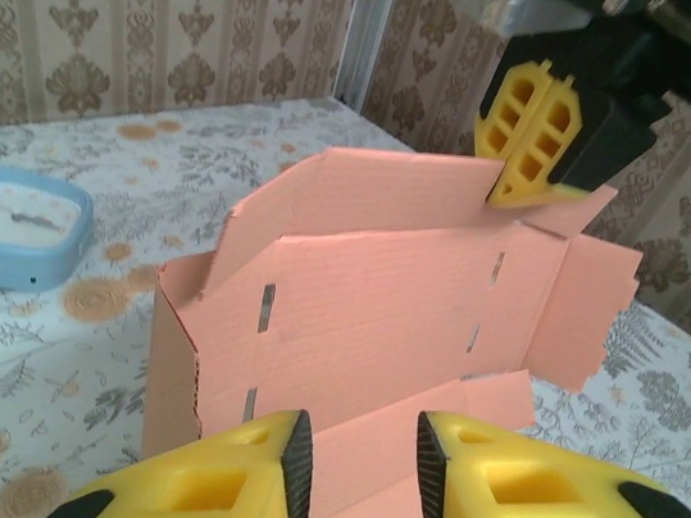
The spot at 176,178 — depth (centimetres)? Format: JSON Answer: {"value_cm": 51.0}
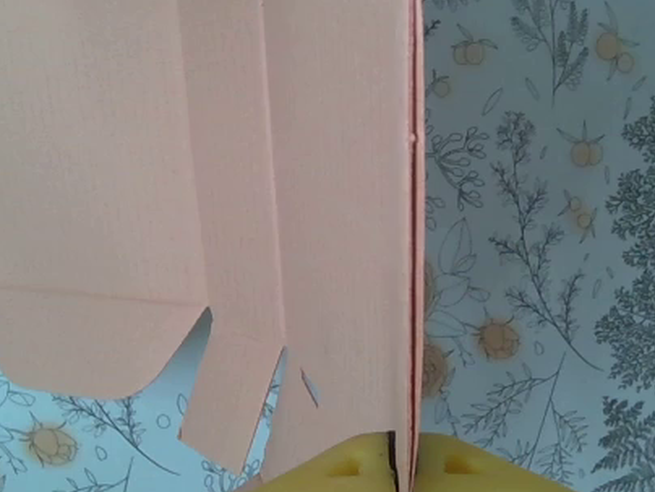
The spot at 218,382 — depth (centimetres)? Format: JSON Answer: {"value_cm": 22.2}
